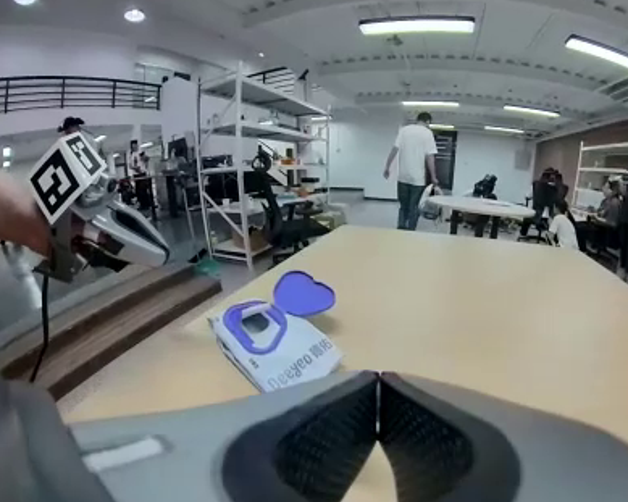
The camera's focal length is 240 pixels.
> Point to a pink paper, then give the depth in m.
I can't find the pink paper in this picture.
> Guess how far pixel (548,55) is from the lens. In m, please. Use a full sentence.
Along the camera's viewing axis, pixel (548,55) is 1.82m out.
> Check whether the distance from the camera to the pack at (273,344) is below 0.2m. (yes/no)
No.
